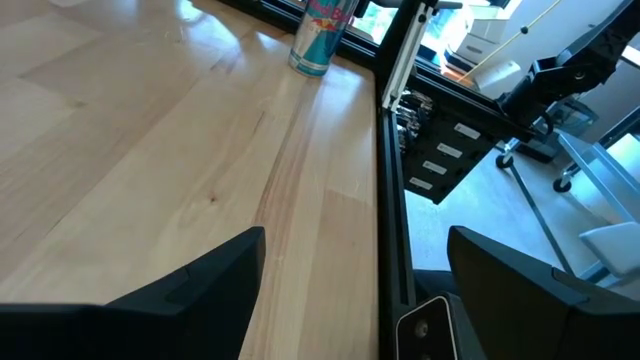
Query: Compute the depth of pixel [602, 135] in camera coordinates. Use inches. No need to be exact.
Result: 98 in.
Query: For this image, determine the depth of pixel [612, 96]. Use inches. No need to be exact.
Result: 96 in.
Query: What's the 3D distance pixel [612, 96] to pixel [246, 17], in inches? No need to be exact.
Result: 122 in.
Query: Please tell me whether pixel [50, 17] or pixel [509, 301] is farther from the camera.
Result: Pixel [50, 17].
Query: Tell me the distance from the viewpoint to pixel [9, 189]. Use inches. No need to be exact.
Result: 7 in.
Query: Less than 44 in between the lens and pixel [246, 17]? True or false?
Result: True.
